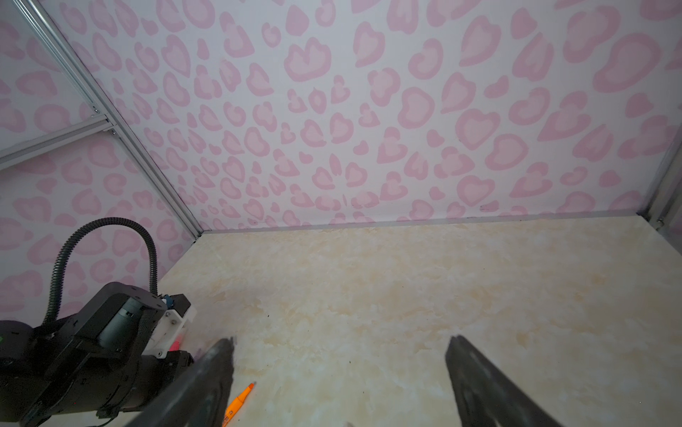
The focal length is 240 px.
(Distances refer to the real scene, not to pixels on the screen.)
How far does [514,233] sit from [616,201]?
0.199 meters

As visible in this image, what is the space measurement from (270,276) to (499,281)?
18.74 inches

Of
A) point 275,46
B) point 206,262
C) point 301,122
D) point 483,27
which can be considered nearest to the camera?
point 483,27

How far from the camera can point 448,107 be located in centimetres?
45.2

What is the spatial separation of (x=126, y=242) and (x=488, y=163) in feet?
3.193

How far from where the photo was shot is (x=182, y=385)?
0.069m

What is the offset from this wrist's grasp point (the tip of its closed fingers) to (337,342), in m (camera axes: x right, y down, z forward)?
(-0.001, 0.156, 0.317)

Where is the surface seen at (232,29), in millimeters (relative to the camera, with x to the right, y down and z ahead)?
(-215, -348, 477)

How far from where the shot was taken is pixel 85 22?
1.785ft

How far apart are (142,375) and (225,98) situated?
52.1 cm

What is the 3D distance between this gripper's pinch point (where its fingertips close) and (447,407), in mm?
313

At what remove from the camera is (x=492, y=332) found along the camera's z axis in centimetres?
35.7

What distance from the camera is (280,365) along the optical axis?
408mm

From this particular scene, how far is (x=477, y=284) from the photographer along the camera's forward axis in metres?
0.421

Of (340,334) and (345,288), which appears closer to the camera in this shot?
(340,334)

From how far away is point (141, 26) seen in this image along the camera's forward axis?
1.705 feet

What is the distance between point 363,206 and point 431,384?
39.3 centimetres

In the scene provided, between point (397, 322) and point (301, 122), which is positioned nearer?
point (397, 322)

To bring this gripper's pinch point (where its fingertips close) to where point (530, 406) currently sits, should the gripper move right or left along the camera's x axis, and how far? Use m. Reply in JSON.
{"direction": "right", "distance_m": 0.050}

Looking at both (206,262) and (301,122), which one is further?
(206,262)

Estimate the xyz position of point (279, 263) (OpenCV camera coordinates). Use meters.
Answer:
(-0.154, 0.117, 0.610)

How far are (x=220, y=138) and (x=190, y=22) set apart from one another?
23.0 cm

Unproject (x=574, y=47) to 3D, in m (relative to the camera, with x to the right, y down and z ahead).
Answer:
(0.357, -0.238, 0.361)

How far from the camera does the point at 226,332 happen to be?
0.491 m

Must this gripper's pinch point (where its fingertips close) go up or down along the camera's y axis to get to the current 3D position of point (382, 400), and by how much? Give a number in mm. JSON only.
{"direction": "down", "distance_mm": 191}

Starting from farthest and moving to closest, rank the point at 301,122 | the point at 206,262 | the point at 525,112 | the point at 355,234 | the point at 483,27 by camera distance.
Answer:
the point at 206,262 → the point at 355,234 → the point at 301,122 → the point at 525,112 → the point at 483,27

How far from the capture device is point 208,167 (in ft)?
2.306
